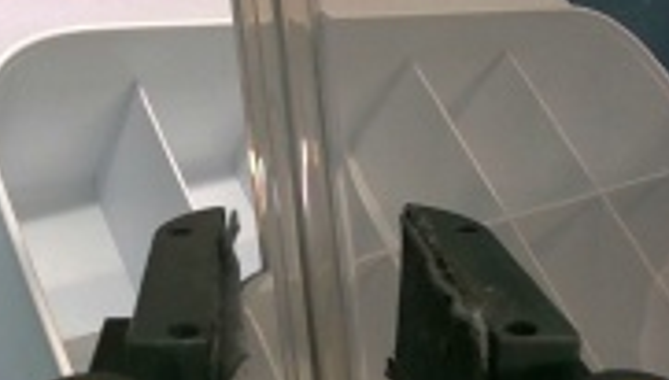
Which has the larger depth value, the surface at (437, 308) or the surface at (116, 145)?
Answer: The surface at (116, 145).
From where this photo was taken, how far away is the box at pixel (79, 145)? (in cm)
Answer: Around 25.5 cm.
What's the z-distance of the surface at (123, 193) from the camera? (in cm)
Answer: Around 26.1 cm.
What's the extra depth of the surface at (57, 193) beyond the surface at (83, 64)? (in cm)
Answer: Around 4.0 cm.
